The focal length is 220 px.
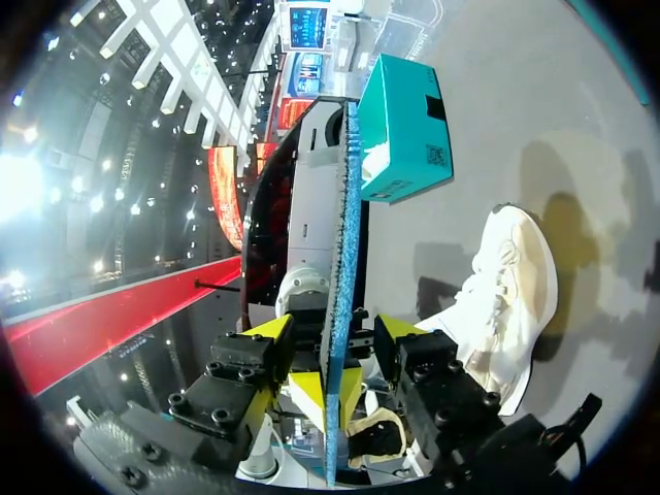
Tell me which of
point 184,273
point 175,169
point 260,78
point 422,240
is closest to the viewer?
point 422,240

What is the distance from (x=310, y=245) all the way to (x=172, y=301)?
4.844 metres

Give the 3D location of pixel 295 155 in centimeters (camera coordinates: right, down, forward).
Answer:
(-50.6, -105.6, 264.8)

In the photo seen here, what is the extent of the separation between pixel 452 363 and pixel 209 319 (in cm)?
762.9

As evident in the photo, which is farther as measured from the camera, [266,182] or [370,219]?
[266,182]

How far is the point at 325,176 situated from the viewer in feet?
8.818

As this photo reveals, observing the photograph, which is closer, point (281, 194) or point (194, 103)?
point (281, 194)

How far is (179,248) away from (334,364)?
682.2 cm

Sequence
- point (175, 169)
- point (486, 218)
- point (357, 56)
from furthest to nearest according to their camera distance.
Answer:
1. point (175, 169)
2. point (357, 56)
3. point (486, 218)

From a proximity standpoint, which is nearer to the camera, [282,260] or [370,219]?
[370,219]

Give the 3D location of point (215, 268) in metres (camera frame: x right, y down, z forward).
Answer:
(-3.808, 0.996, 6.174)

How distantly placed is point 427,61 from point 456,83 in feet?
0.549

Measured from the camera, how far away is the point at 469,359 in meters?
0.158

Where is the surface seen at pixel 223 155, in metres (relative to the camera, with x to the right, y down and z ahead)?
(-3.439, -2.532, 5.788)

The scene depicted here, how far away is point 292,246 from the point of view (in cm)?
263.7

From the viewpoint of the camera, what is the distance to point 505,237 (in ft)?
0.614

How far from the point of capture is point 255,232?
2.628 m

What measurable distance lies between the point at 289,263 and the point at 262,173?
116.8 cm

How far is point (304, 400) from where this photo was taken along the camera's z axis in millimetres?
101

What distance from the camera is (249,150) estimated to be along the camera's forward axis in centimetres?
652.4

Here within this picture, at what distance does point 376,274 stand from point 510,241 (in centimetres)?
68.3

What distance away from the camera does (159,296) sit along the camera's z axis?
4.082 meters

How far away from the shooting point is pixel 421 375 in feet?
0.206
